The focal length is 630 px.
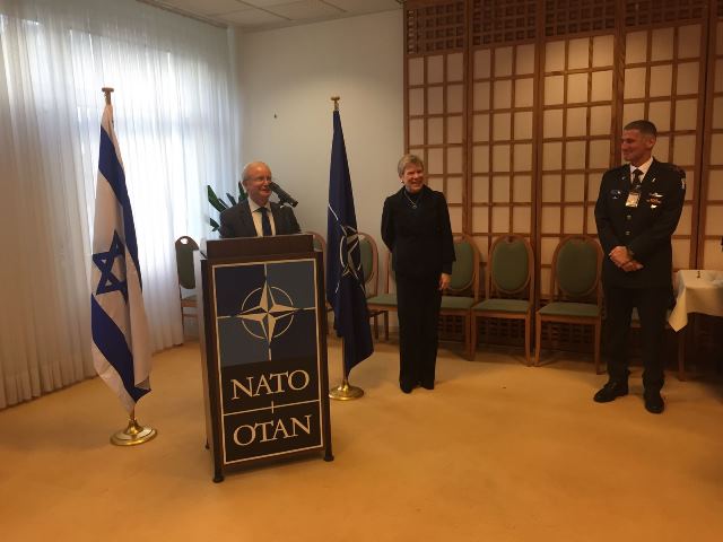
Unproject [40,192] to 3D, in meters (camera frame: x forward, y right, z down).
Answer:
(4.36, -2.21, -0.54)

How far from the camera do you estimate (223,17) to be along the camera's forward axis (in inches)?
229

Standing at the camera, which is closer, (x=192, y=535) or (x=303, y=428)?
(x=192, y=535)

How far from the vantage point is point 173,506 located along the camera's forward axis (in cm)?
293

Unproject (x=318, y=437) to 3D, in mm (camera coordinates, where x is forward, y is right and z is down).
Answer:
(3281, -225, 863)

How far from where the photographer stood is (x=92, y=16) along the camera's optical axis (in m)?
4.76

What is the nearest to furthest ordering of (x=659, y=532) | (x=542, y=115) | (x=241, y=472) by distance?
(x=659, y=532) < (x=241, y=472) < (x=542, y=115)

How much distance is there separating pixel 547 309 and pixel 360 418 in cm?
180

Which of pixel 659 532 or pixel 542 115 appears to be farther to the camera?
pixel 542 115

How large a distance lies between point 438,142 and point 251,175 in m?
2.53

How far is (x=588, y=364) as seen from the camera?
492 cm

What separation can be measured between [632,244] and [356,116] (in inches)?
118

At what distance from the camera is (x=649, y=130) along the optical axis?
3.75 metres

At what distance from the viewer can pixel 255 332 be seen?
307cm

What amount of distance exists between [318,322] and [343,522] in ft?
3.11

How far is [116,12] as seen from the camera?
16.4 feet

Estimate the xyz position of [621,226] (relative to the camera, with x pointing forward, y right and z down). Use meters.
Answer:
(3.91, 1.61, -0.28)

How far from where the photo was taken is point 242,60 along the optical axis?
638cm

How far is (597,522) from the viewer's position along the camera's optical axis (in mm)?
2691

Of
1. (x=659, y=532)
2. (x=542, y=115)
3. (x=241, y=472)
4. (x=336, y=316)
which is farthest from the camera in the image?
(x=542, y=115)

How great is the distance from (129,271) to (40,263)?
1.21 metres

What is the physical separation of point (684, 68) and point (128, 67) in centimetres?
427

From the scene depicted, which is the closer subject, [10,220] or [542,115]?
[10,220]
